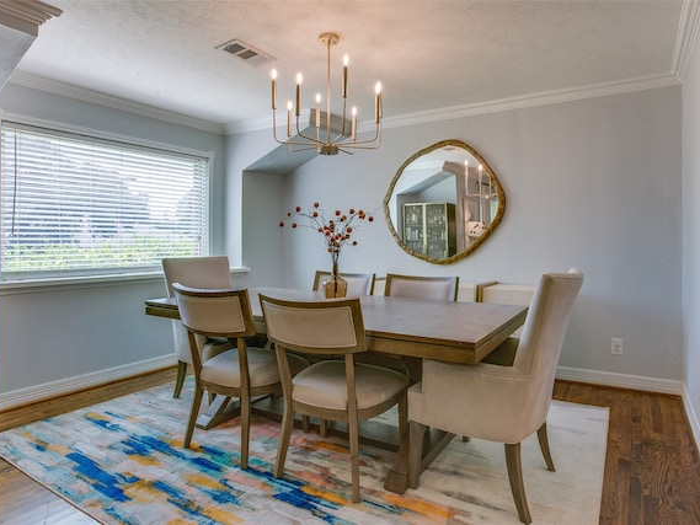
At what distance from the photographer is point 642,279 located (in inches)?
127

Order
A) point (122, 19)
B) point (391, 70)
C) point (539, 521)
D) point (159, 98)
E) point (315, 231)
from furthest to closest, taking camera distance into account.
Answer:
point (315, 231) → point (159, 98) → point (391, 70) → point (122, 19) → point (539, 521)

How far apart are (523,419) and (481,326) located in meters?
0.42

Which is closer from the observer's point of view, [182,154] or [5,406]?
[5,406]

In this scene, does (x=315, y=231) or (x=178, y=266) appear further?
(x=315, y=231)

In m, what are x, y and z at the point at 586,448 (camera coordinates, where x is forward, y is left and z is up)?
(2.36, -1.28, -1.01)

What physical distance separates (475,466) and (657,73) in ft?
9.73

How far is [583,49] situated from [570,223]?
4.30 ft

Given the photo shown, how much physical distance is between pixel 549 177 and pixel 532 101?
65cm

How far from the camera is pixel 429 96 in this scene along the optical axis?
12.0 ft

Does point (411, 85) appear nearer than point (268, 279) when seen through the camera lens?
Yes

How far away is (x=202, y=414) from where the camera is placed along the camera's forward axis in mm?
2865

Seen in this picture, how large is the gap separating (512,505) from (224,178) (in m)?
4.12

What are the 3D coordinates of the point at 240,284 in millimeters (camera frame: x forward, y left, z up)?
(4790, 1166, -236)

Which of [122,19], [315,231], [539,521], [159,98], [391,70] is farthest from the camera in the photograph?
[315,231]

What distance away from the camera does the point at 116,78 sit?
10.9 feet

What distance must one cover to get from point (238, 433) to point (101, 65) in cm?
261

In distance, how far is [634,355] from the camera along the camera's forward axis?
3278 mm

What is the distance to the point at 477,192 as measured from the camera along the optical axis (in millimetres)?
3882

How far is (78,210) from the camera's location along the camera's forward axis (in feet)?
11.8

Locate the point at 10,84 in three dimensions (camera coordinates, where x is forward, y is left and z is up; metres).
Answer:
(3.21, 2.38, 1.25)

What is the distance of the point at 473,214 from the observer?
3915 mm

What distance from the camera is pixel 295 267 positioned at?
515cm
